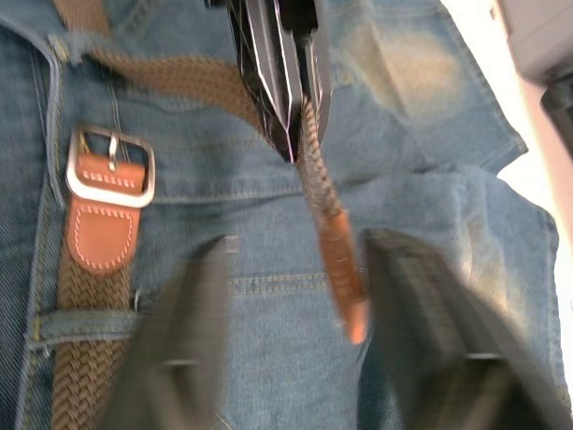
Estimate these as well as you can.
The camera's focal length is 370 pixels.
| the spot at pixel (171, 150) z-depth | 22.3 cm. |
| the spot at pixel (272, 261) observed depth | 24.3 cm. |
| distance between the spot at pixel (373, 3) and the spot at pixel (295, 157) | 35.6 cm. |
